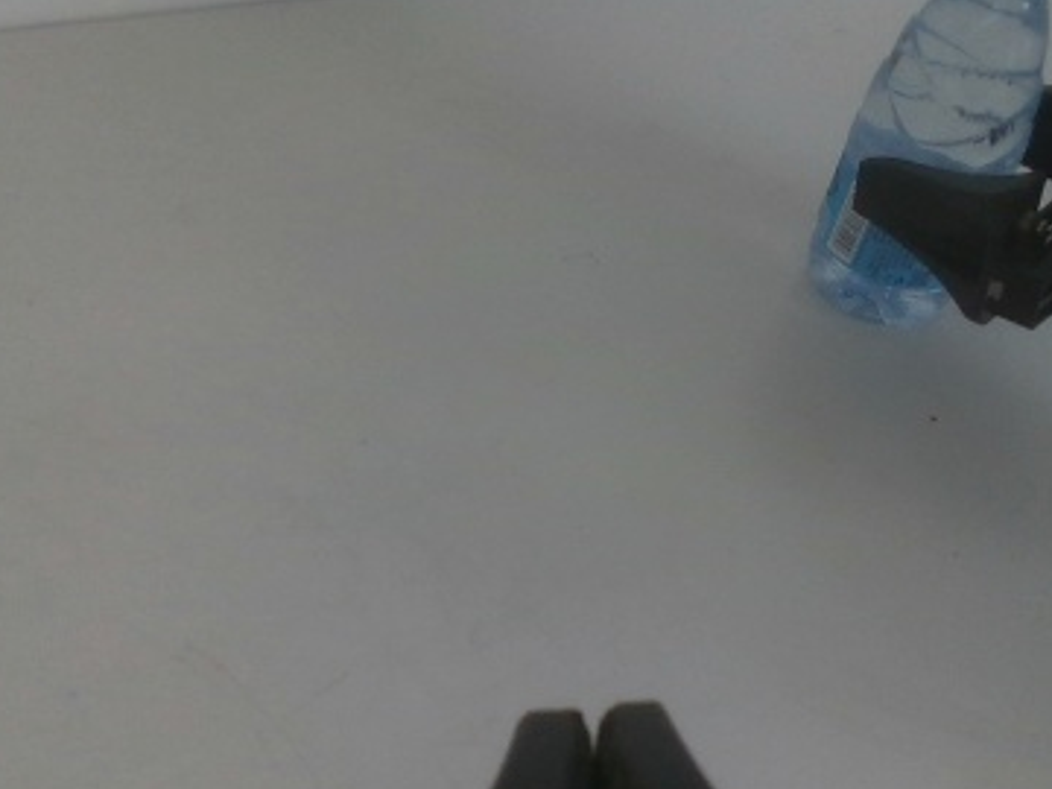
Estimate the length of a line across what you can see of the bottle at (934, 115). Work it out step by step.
Actual span ≈ 6.1 cm
Endpoints: (870, 85), (1021, 156)
Apparent span = sqrt((1021 - 870)^2 + (156 - 85)^2) = 167 px
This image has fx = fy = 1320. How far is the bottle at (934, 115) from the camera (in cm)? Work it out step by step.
Distance = focal length * actual span / apparent span = 1320 * 6.1 / 167 = 48.2 cm
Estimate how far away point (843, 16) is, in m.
0.713
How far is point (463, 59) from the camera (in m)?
0.625
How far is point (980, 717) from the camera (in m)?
0.420
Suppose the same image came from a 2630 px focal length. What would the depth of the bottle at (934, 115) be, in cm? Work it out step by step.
Distance = focal length * actual span / apparent span = 2630 * 6.1 / 167 = 96.1 cm
